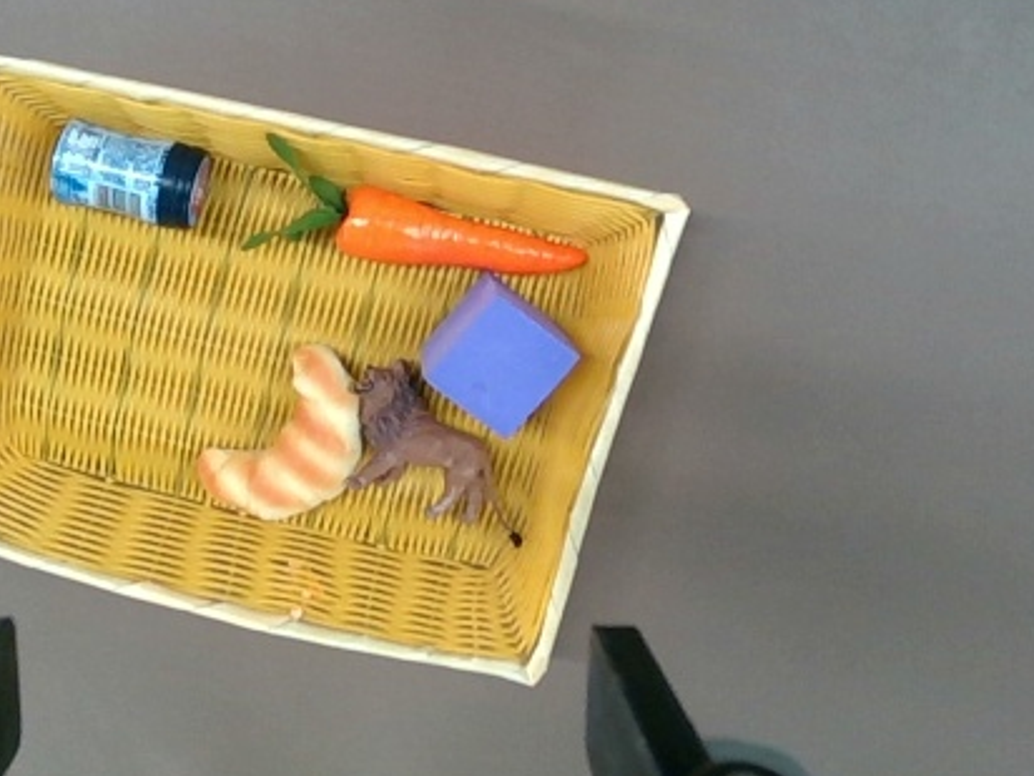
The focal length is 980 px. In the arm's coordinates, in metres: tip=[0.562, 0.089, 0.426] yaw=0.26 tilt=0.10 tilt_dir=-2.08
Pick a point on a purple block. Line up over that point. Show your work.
Purple block: pixel (498, 357)
Where the gripper would land: (399, 266)
Offset right in the image ≈ 0.055 m
Offset up in the image ≈ -0.047 m
Image right, in the arm's axes = (cos(yaw), sin(yaw)) = (cos(0.26), sin(0.26)) = (0.966, 0.257)
Image up, in the arm's axes = (-sin(yaw), cos(yaw)) = (-0.257, 0.966)
Move = offset right × image right + offset up × image up = 0.055 × (0.966, 0.257) + (-0.047) × (-0.257, 0.966) = (0.065, -0.031) m
Goal = tip + move = (0.562, 0.089) + (0.065, -0.031) = (0.627, 0.058) m
Distance to move = √(0.065² + (-0.031)²) = 0.072 m
Lined up before the move (within 0.02 m)? 0.072 ≥ 0.02, so no
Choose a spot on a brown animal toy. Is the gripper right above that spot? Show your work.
Brown animal toy: pixel (402, 433)
Where the gripper would land: (399, 266)
Offset right in the image ≈ 0.001 m
Offset up in the image ≈ -0.101 m
Image right, in the arm's axes = (cos(yaw), sin(yaw)) = (cos(0.26), sin(0.26)) = (0.966, 0.257)
Image up, in the arm's axes = (-sin(yaw), cos(yaw)) = (-0.257, 0.966)
Move = offset right × image right + offset up × image up = 0.001 × (0.966, 0.257) + (-0.101) × (-0.257, 0.966) = (0.027, -0.097) m
Goal = tip + move = (0.562, 0.089) + (0.027, -0.097) = (0.589, -0.008) m
Distance to move = √(0.027² + (-0.097)²) = 0.101 m
Lined up (within 0.02 m)? 0.101 ≥ 0.02, so no
